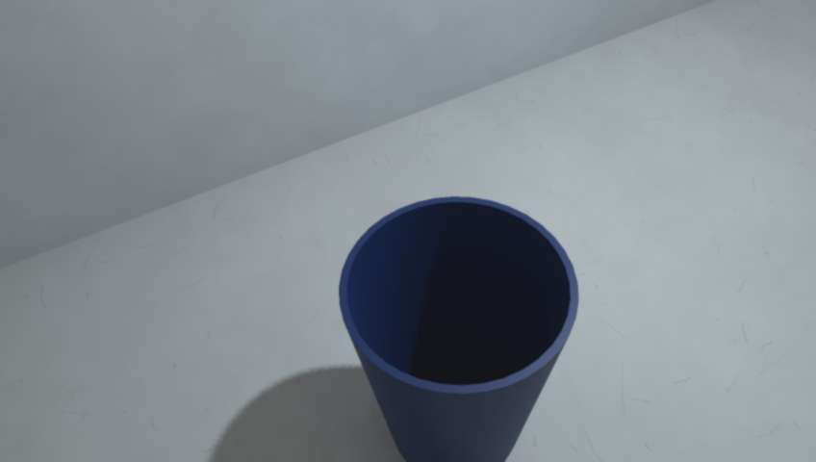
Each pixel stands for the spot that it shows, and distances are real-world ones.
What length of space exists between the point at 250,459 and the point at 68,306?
14.5cm

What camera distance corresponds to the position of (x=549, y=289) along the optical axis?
0.294m

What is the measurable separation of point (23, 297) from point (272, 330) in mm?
146

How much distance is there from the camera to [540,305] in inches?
12.06

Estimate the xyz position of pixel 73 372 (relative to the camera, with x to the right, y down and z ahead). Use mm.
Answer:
(-174, 74, 387)

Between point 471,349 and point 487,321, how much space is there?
26mm

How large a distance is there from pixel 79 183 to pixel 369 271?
0.692 ft

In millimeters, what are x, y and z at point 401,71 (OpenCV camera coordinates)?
(-4, -101, 474)

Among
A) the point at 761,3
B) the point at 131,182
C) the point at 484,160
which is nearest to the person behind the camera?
the point at 131,182

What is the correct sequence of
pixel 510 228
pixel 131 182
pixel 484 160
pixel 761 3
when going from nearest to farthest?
pixel 510 228
pixel 131 182
pixel 484 160
pixel 761 3

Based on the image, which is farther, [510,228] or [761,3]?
[761,3]

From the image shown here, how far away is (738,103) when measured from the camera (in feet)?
1.640

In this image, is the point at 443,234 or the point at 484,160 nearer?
the point at 443,234

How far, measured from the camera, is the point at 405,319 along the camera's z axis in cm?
33.9

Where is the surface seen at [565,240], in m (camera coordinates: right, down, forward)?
(0.091, 0.005, 0.431)

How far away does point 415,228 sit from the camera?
1.004ft

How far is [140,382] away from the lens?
15.04 inches

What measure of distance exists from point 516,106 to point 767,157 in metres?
0.162

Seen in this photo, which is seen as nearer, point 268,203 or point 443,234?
point 443,234

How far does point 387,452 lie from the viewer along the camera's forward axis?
0.353 meters

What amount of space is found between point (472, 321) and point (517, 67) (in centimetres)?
23.8

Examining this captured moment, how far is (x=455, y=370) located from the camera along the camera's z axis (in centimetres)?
37.5

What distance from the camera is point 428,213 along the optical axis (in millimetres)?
303
